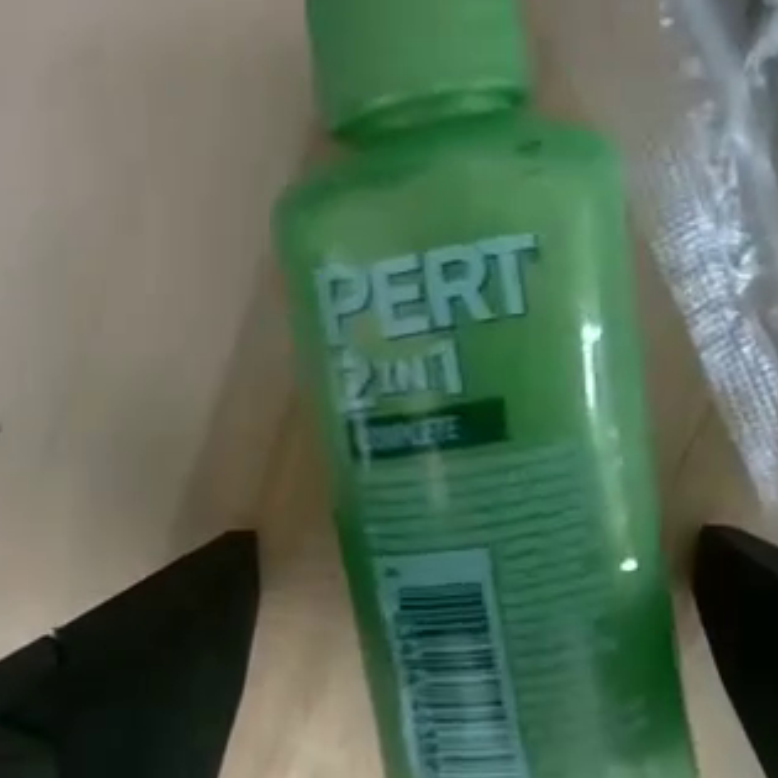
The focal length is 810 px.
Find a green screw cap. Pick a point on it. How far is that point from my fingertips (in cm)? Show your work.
Where the fingertips would meet: pixel (495, 577), depth ~ 10.9 cm
Green screw cap: pixel (418, 53), depth ~ 7.6 cm
Forward = object depth - fingertip depth = 7.6 - 10.9 = -3.3 cm
Right of the fingertips ~ -1.0 cm
Down from the fingertips ~ -5.5 cm
Total distance = sqrt(forward**2 + right**2 + down**2) = sqrt((-3.3)**2 + (-1.0)**2 + (-5.5)**2) = 6.5 cm
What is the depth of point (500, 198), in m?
0.07
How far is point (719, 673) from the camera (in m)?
0.10
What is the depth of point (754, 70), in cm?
8.8
